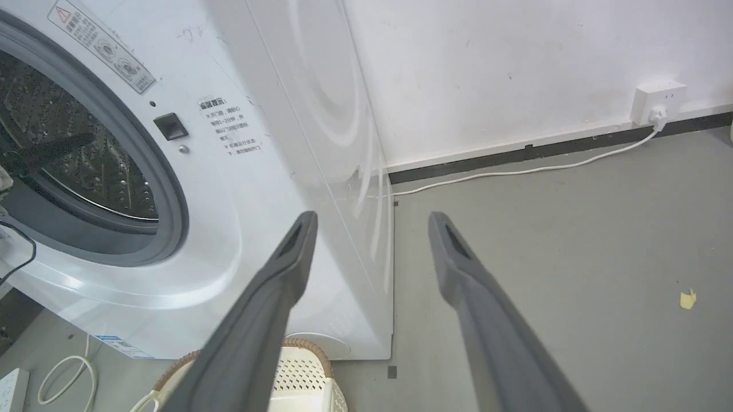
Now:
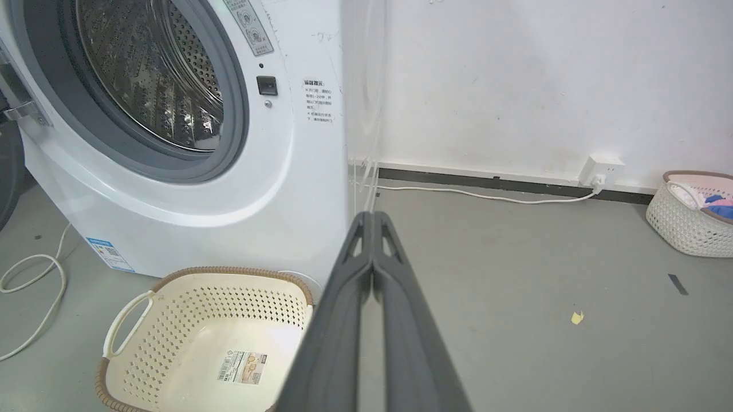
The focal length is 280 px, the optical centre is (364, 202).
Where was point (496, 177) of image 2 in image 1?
[528, 146]
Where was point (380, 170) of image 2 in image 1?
[390, 176]
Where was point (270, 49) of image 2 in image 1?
[151, 79]
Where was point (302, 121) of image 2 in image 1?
[225, 158]
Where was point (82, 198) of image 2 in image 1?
[70, 301]
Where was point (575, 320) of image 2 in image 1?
[685, 304]
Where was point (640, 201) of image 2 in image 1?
[716, 124]
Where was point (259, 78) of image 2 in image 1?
[157, 120]
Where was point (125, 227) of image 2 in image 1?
[121, 320]
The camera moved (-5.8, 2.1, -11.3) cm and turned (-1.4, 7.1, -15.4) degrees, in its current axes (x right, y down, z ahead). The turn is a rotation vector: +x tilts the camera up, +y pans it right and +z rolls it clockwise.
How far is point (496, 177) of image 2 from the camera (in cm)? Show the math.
Same point in image 1: (528, 146)
Lens distortion: small
Corrected for the turn = (528, 146) rotated by (1.4, -7.1, 15.4) degrees = (494, 181)
Disparity in y = 181 − 177 = 4 px, too small to triangulate
Depth ≈ 91.5 cm
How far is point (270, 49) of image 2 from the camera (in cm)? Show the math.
Same point in image 1: (151, 79)
Lens distortion: small
Corrected for the turn = (151, 79) rotated by (1.4, -7.1, 15.4) degrees = (135, -6)
Disparity in x = 135 − 270 = -135 px
Pixels from centre = 135 − 364 = -229 px
Depth = (focal length × move right − pixels from centre × move ahead) / disparity = (280 × (-5.8) − (-229) × (-11.3)) / (-135) = (-1624 − 2587.7) / (-135) = -4211.7 / (-135) = 31.2 cm
